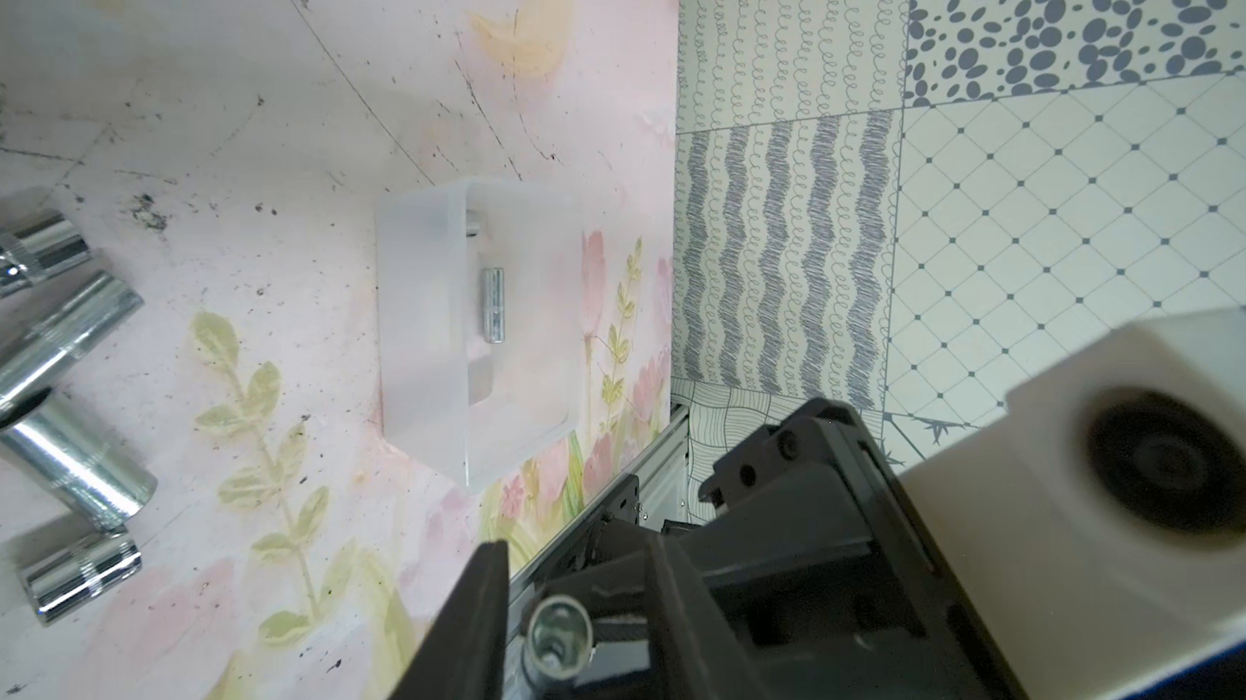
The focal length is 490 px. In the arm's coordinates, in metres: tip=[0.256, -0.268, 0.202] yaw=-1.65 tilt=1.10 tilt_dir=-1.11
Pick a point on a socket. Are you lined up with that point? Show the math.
Socket: pixel (559, 634)
Where the gripper would land if lowered vertically: (169, 433)
Offset right in the picture ~ -0.004 m
Offset up in the picture ~ -0.010 m
Picture right, in the arm's axes = (cos(yaw), sin(yaw)) = (cos(-1.65), sin(-1.65)) = (-0.079, -0.997)
Picture up, in the arm's axes = (-sin(yaw), cos(yaw)) = (0.997, -0.079)
Move = offset right * picture right + offset up * picture up = -0.004 * (-0.079, -0.997) + (-0.010) * (0.997, -0.079) = (-0.010, 0.005) m
New position = tip + move = (0.256, -0.268) + (-0.010, 0.005) = (0.246, -0.263) m
Distance to move = sqrt((-0.010)**2 + 0.005**2) = 0.011 m
Lined up (within 0.02 m)? 0.011 < 0.02, so yes
